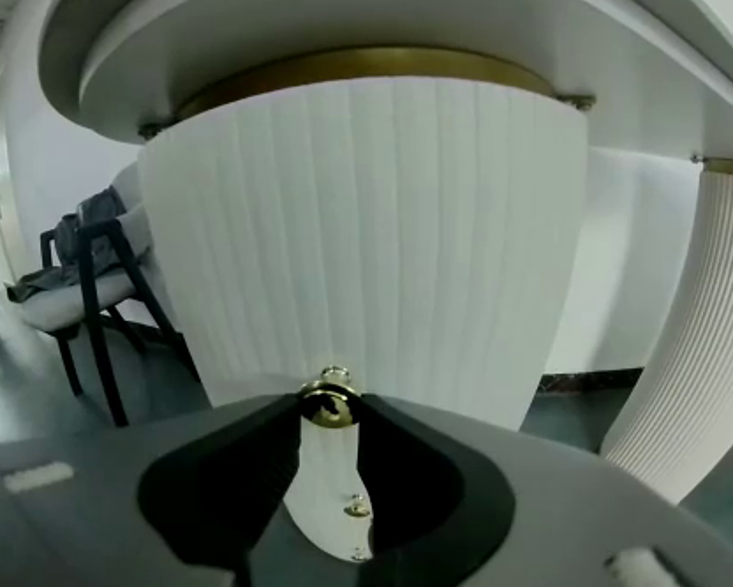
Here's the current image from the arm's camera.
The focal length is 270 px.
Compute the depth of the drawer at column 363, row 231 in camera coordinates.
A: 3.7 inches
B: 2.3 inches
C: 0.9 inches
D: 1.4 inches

A

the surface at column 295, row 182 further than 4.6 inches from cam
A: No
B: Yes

A

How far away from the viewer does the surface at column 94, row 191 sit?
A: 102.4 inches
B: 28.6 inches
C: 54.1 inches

B

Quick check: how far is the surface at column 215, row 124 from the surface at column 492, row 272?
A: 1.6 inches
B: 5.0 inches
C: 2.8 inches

B

